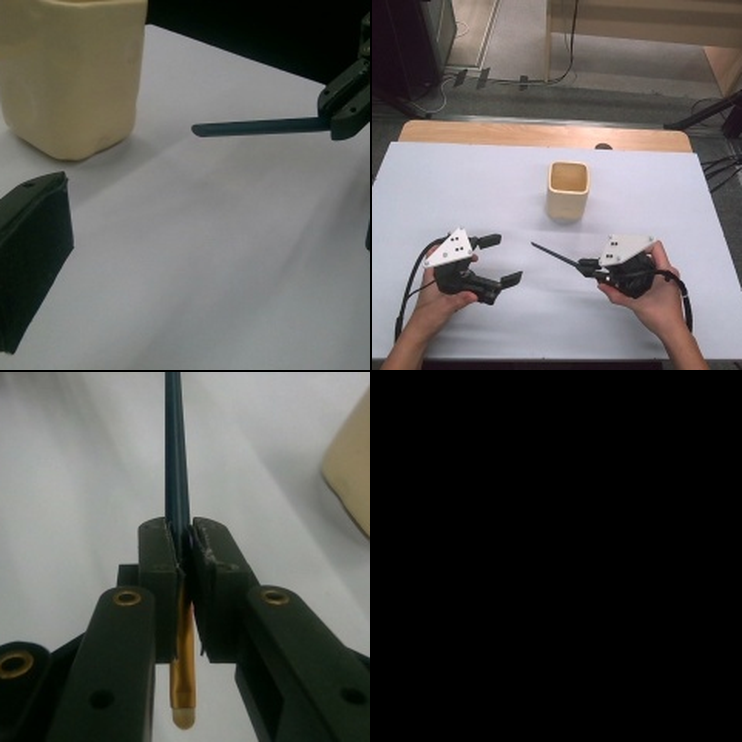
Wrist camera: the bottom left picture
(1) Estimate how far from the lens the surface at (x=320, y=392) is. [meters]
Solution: About 0.285 meters from the camera.
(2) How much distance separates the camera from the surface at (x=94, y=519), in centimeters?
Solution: It's 19.9 centimeters away.
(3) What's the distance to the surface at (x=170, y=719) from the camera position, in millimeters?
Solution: Roughly 155 millimeters.
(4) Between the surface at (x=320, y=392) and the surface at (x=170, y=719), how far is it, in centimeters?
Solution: ~27.4 centimeters
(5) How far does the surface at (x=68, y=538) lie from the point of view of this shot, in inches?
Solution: Approximately 7.5 inches.
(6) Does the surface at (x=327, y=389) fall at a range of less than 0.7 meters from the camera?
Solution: Yes
